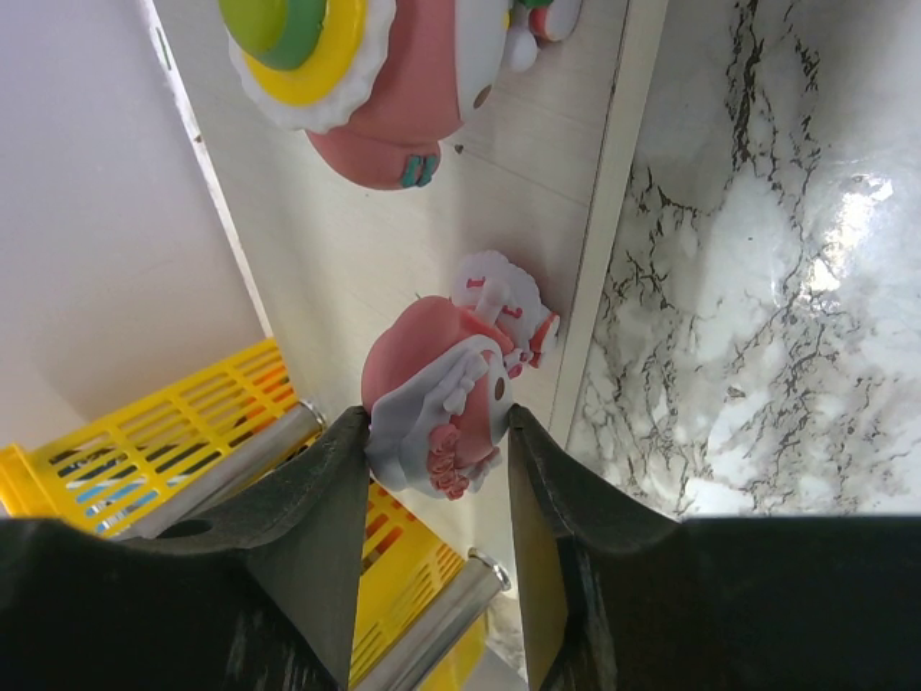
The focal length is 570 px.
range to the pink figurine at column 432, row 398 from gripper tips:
1.0 inches.
